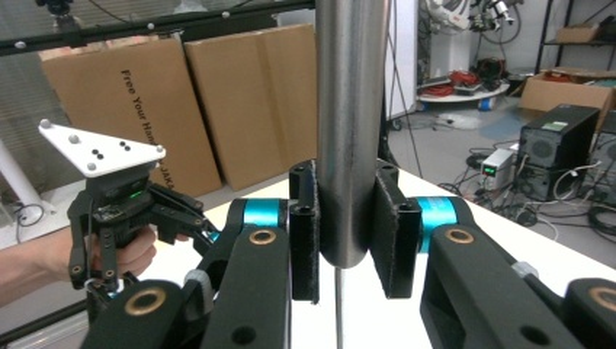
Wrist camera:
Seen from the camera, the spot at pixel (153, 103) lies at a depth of 1.71 metres.
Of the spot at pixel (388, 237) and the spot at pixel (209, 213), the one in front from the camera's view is the spot at pixel (388, 237).
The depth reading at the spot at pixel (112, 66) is 1.55 metres.
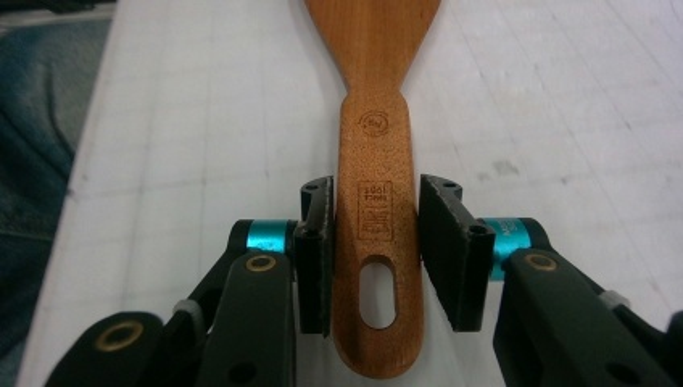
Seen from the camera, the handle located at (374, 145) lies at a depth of 0.11 metres.
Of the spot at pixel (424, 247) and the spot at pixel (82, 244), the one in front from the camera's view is the spot at pixel (424, 247).
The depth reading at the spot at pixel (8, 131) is 0.22 metres.
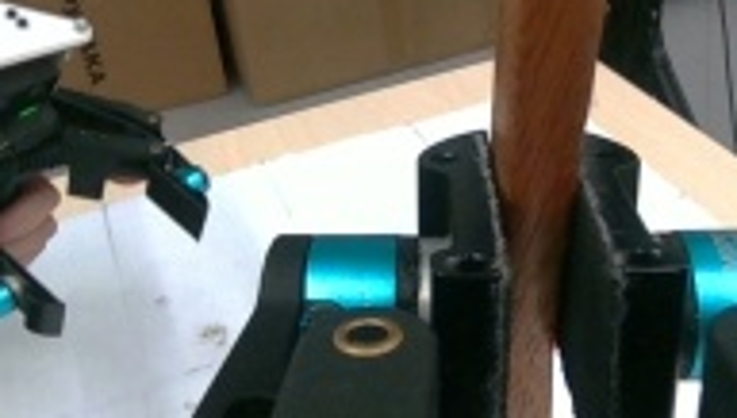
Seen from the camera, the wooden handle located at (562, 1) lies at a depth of 0.08 metres.
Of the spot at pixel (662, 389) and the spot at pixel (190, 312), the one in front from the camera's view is the spot at pixel (662, 389).
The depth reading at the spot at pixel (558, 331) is 0.10 metres.
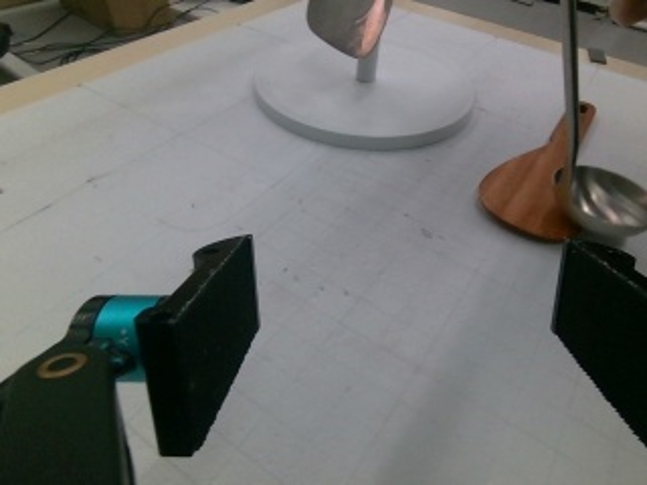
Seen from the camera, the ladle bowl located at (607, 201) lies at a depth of 0.28 metres.
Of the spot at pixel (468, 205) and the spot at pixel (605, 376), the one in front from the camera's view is the spot at pixel (605, 376).
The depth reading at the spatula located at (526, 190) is 0.31 metres.
